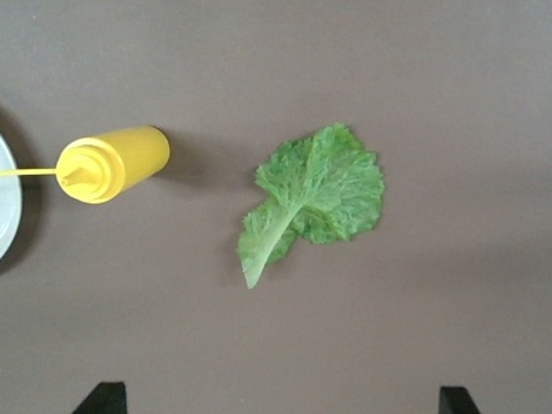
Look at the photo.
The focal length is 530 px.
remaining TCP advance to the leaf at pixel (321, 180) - 34.9 cm.
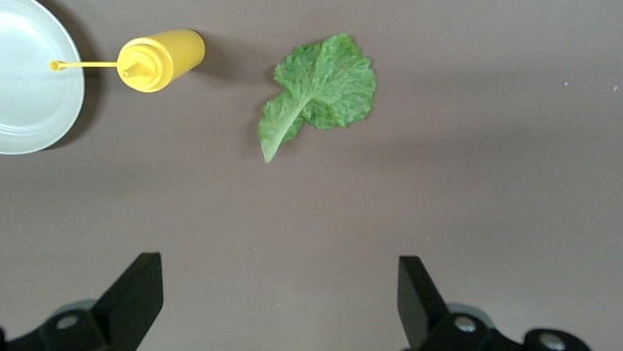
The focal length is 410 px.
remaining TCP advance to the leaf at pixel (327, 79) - 32.5 cm.
